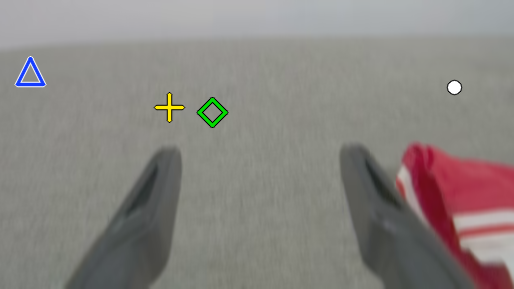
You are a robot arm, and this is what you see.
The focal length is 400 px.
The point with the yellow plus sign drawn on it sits 32.6cm from the camera.
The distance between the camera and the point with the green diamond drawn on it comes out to 31.8cm.
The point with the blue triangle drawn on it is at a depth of 39.2cm.
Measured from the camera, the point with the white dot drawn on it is 34.3cm away.
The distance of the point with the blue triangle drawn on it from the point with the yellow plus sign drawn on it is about 17.1cm.
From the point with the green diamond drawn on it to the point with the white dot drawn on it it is 21.0cm.
